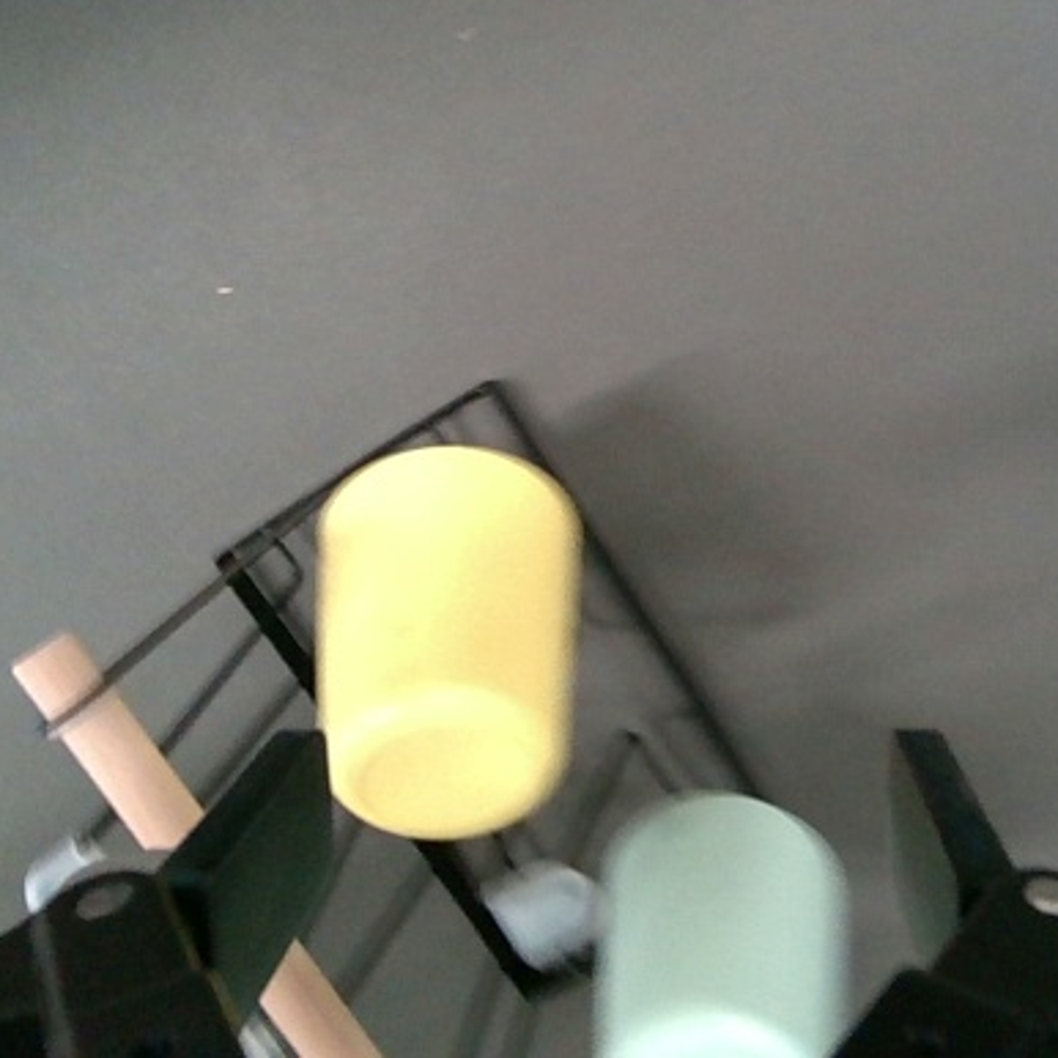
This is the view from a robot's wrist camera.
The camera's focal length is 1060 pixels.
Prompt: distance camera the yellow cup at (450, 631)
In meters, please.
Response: That's 0.250 meters.

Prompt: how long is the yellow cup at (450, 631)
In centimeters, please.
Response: 10.1 centimeters, roughly.

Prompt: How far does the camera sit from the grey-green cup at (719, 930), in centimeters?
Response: 29.1 centimeters or so.

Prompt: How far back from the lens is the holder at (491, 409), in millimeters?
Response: Around 392 millimeters.

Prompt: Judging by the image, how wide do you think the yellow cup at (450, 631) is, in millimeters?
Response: About 66 millimeters across.

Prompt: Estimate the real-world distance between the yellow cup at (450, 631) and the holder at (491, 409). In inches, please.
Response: It's about 6.0 inches.

